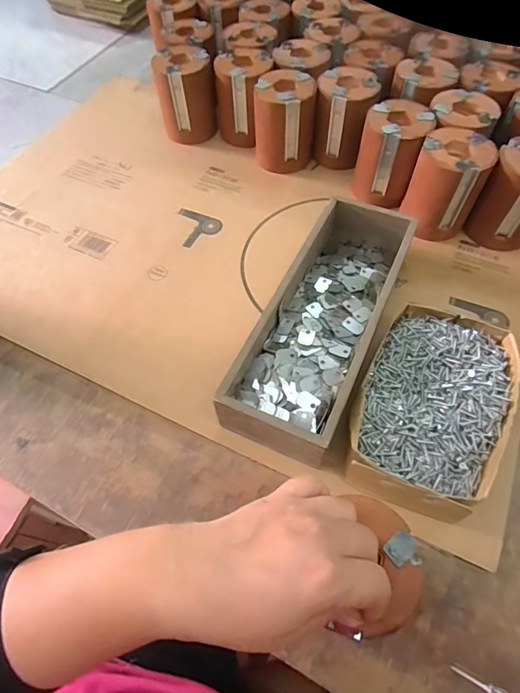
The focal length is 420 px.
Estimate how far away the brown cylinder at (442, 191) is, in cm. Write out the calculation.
Edges: (470, 130), (417, 238)
Real span ≈ 14.3 cm
Apparent span = √((470 - 417)² + (238 - 130)²) = 120 px
Depth = focal length × real span / apparent span = 420 × 14.3 / 120 = 50.0 cm
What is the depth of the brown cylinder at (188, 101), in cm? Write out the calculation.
Edges: (178, 46), (194, 145)
Real span ≈ 14.6 cm
Apparent span = √((194 - 178)² + (145 - 46)²) = 100 px
Depth = focal length × real span / apparent span = 420 × 14.6 / 100 = 61.3 cm
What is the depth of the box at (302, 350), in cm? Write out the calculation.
Edges: (351, 201), (271, 447)
Real span ≈ 26.2 cm
Apparent span = √((351 - 271)² + (447 - 201)²) = 259 px
Depth = focal length × real span / apparent span = 420 × 26.2 / 259 = 42.5 cm
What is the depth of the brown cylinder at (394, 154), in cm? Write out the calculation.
Edges: (410, 100), (364, 203)
Real span ≈ 14.2 cm
Apparent span = √((410 - 364)² + (203 - 100)²) = 113 px
Depth = focal length × real span / apparent span = 420 × 14.2 / 113 = 52.8 cm
